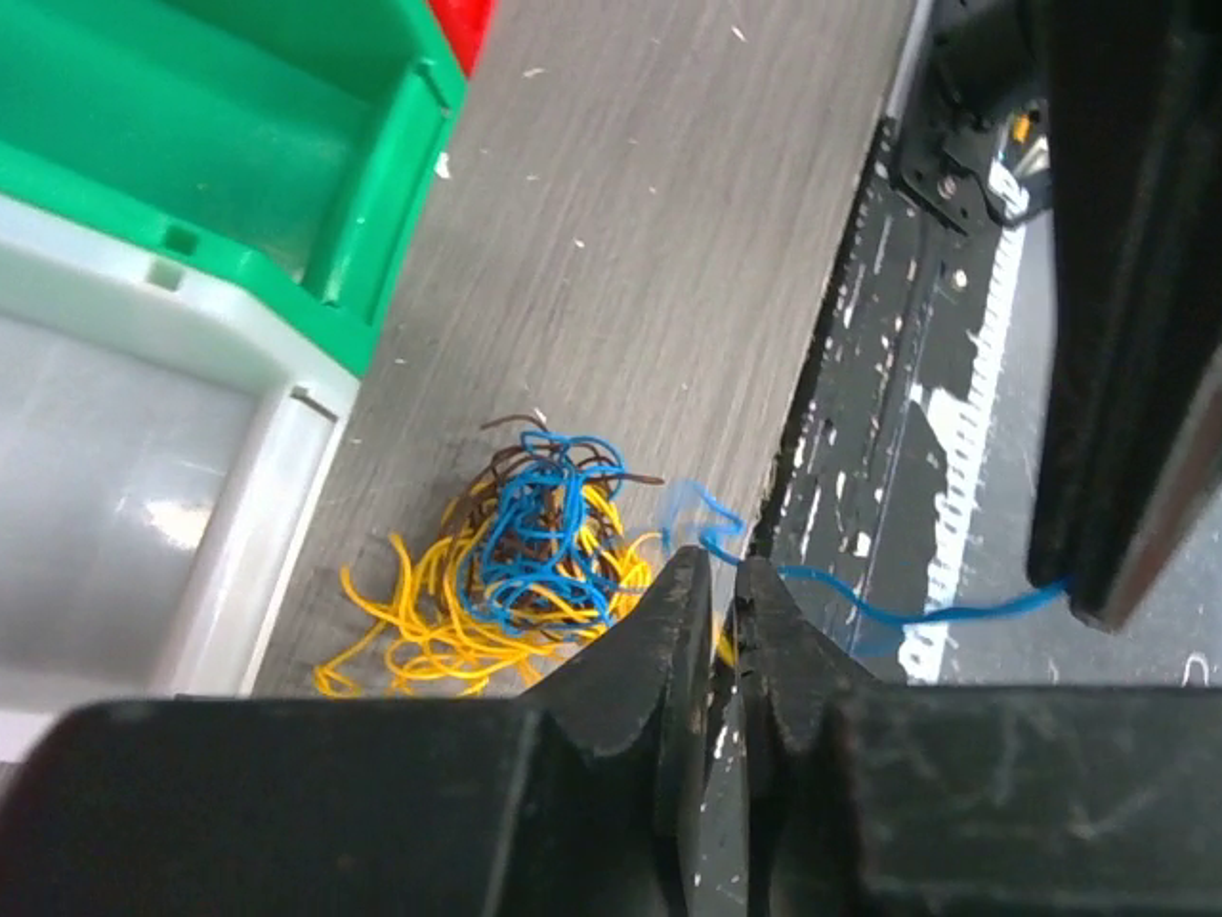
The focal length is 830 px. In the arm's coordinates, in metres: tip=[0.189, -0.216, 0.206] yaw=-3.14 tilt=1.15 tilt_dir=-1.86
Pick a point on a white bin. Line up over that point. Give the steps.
White bin: pixel (138, 409)
Spot straight below the gripper: (449, 590)
Gap right in the image ≈ -0.101 m
Gap up in the image ≈ 0.054 m
Image right, in the arm's axes = (cos(yaw), sin(yaw)) = (cos(-3.14), sin(-3.14)) = (-1.000, -0.002)
Image up, in the arm's axes = (-sin(yaw), cos(yaw)) = (0.002, -1.000)
Move = gap right * image right + gap up * image up = -0.101 * (-1.000, -0.002) + 0.054 * (0.002, -1.000) = (0.101, -0.054) m
Target = tip + move = (0.189, -0.216) + (0.101, -0.054) = (0.290, -0.270) m
Distance to move = sqrt(0.101^2 + (-0.054)^2) = 0.115 m
Lined up already (within 0.02 m)? 0.115 >= 0.02, so no
